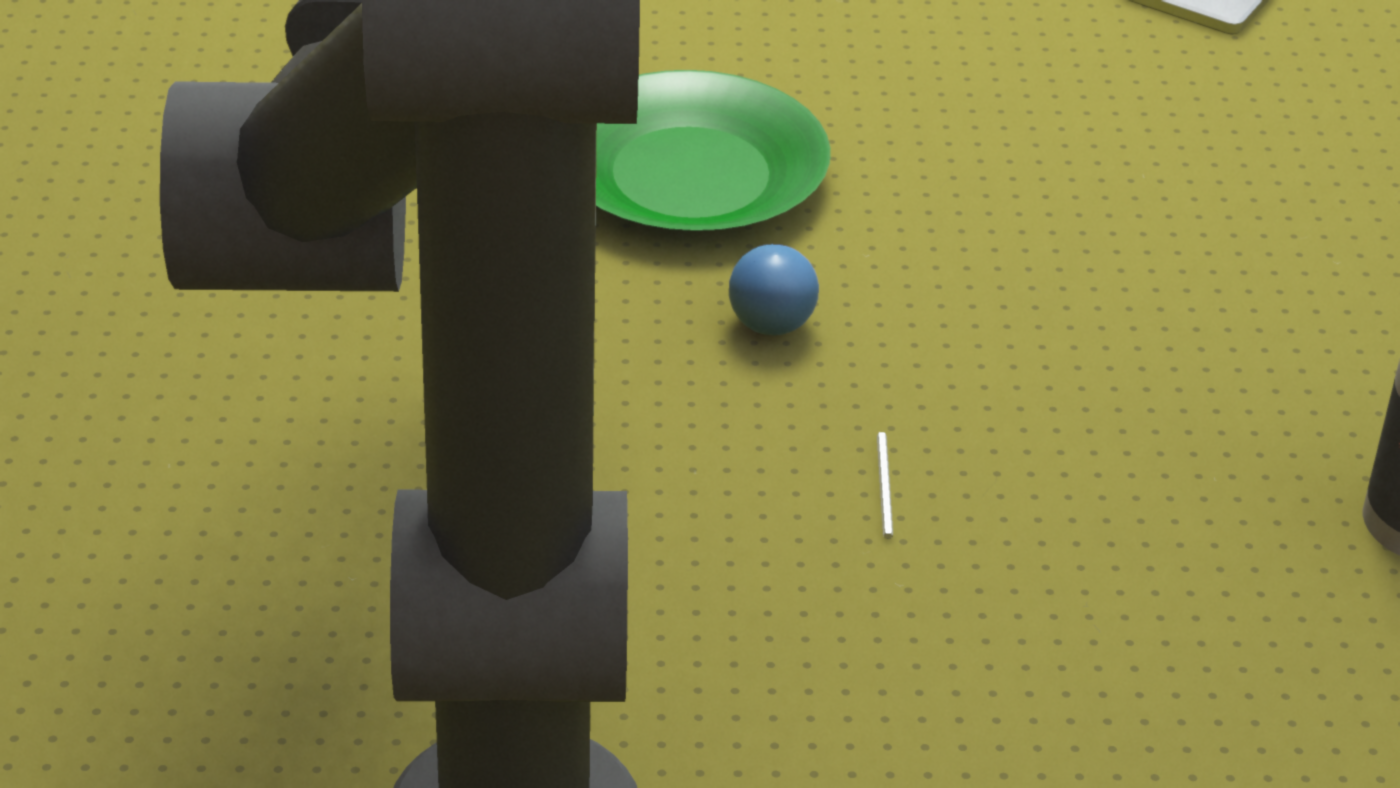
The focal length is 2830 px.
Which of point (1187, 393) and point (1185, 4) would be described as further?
point (1185, 4)

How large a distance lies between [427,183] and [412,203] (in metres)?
0.658

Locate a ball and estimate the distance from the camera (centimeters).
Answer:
(773,289), 160.8 centimeters

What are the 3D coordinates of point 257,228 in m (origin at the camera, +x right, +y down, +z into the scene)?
(-0.189, -0.071, 1.211)

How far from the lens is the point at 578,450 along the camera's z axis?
1.153 meters

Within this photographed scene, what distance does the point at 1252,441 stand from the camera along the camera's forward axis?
158.4 cm

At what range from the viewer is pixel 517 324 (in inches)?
43.23

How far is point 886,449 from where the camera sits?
1.564 meters

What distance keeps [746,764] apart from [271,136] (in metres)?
0.411

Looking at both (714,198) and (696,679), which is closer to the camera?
(696,679)

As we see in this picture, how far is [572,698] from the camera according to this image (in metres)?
1.208

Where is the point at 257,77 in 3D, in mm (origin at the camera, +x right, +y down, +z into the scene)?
(-286, -205, 1831)

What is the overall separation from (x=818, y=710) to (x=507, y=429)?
0.349 m

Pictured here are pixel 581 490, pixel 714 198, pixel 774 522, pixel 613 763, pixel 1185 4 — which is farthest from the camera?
pixel 1185 4

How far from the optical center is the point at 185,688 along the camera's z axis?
1.412m

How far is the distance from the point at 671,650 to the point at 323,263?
324mm

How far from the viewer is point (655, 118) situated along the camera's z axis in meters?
1.796

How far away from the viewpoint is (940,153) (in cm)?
179.0
